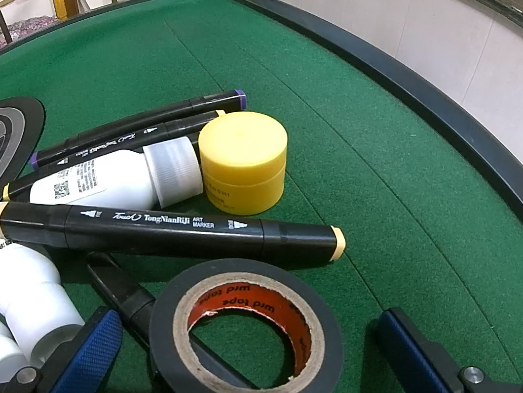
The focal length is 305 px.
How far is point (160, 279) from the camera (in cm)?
12.4
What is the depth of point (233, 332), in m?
0.112
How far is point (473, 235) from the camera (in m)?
0.137
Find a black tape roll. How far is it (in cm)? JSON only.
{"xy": [248, 341], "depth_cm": 10.9}
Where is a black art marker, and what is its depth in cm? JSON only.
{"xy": [173, 233], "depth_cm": 10.6}
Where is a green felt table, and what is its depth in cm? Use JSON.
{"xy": [375, 183], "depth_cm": 15.8}
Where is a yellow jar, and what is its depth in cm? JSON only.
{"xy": [242, 164], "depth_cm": 12.0}
